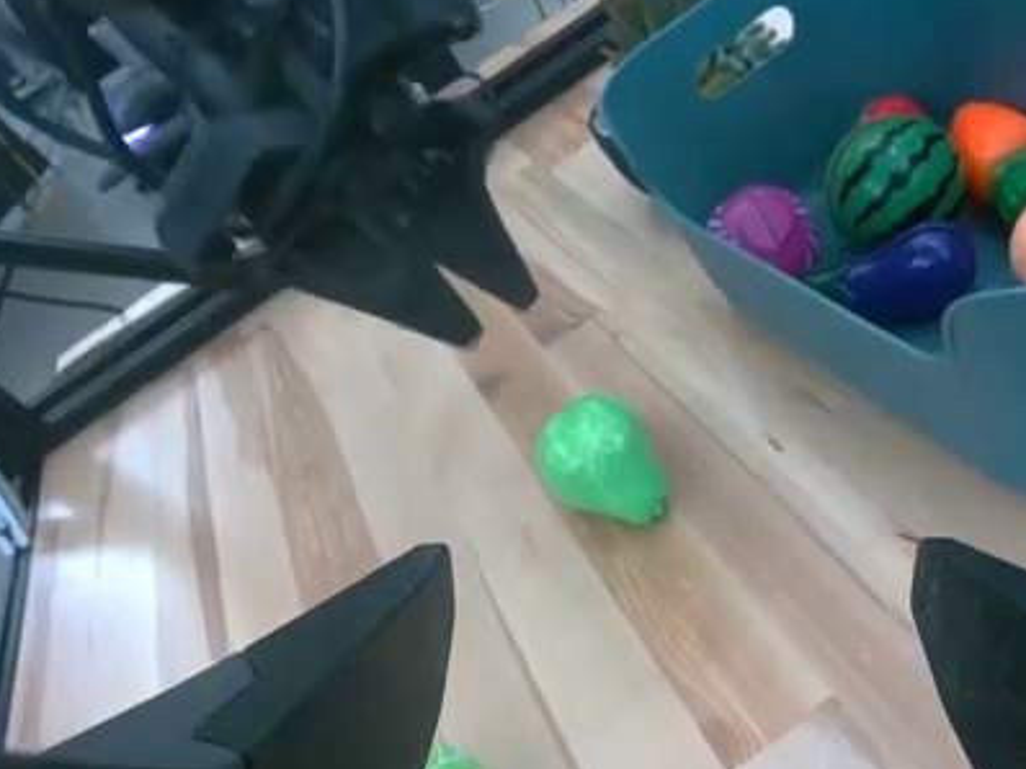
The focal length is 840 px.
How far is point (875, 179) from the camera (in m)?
0.367
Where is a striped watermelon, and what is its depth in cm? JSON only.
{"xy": [893, 176], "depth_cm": 36.3}
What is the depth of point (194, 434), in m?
0.580
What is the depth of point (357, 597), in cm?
8.7
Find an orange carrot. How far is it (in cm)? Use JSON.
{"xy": [996, 138], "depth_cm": 36.8}
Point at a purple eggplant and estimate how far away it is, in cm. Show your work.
Position in the image: (903, 274)
Endpoints: (887, 244), (925, 320)
Size in pixels = sqrt((925 - 887)**2 + (320 - 244)**2) = 85 px
Physical size ~ 3.6 cm
Distance from the camera = focal length * physical size / size in pixels = 840 * 3.6 / 85 = 35.6 cm
